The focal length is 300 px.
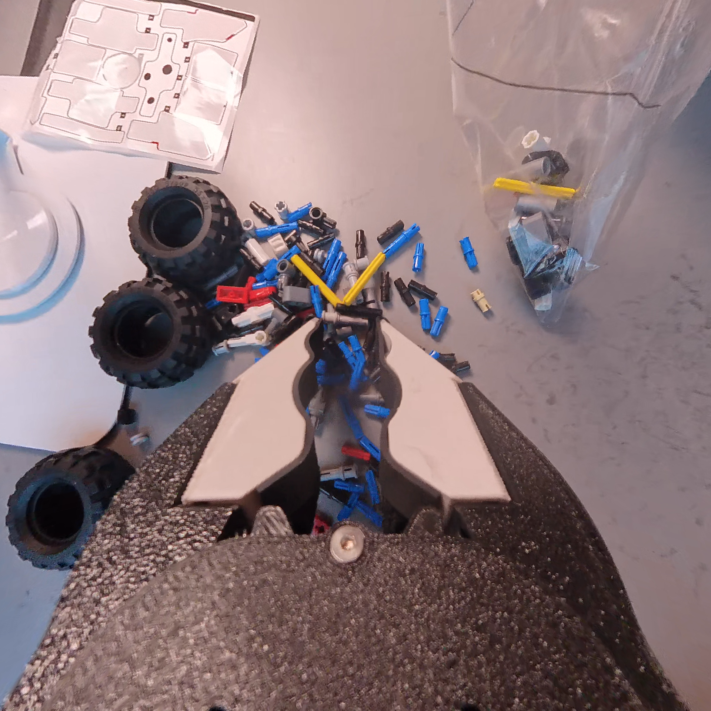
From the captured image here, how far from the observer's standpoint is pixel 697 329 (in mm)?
148

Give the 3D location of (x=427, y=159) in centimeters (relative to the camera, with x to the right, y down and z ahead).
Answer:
(4.1, -11.1, 16.9)

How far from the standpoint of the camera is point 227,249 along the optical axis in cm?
15.7

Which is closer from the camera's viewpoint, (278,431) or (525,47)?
(278,431)

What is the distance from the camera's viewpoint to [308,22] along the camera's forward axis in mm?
185

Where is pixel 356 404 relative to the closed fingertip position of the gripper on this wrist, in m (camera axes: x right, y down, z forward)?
(0.000, 0.040, 0.006)

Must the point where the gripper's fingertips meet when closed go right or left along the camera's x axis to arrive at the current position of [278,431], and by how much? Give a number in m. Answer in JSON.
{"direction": "left", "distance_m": 0.020}

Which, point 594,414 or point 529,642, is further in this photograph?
point 594,414

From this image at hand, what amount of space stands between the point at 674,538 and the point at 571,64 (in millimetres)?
198

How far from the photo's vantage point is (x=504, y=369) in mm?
155

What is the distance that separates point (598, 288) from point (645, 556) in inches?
5.13

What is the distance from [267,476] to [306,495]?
0.042 ft

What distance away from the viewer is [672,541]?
5.49 inches

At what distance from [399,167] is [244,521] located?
0.185m

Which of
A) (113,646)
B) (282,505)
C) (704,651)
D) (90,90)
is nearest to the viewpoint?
(113,646)

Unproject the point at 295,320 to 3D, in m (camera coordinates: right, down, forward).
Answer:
(-0.032, -0.019, 0.158)

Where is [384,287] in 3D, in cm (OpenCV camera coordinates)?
(1.6, -3.6, 15.9)

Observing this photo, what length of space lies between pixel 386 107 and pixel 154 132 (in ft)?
0.460

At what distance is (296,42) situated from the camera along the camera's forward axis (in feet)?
0.604

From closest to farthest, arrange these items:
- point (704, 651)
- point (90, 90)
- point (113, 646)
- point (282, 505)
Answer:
point (113, 646) → point (282, 505) → point (704, 651) → point (90, 90)

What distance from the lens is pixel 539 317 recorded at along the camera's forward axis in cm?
15.6

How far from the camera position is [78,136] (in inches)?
7.17

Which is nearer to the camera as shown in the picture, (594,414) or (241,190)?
(594,414)

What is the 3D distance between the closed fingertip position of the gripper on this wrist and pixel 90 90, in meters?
0.224

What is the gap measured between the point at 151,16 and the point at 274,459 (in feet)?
0.946

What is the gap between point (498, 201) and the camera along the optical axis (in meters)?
0.163

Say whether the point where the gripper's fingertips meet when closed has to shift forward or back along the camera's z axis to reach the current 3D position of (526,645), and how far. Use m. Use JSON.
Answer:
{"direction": "back", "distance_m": 0.111}
